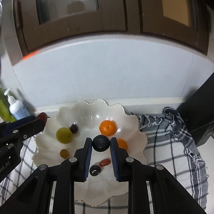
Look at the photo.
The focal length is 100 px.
From the camera, how far is the spot at column 161, row 40? Report lengths in m. Leave out the unit.
Answer: 0.23
Need depth of the round black fruit located at column 100, row 142 from the camera. Report lengths in m. Leave out the unit.
Answer: 0.12
Need depth of the spot at column 59, row 166 from the camera. Report lengths in m. Leave out the unit.
Answer: 0.06
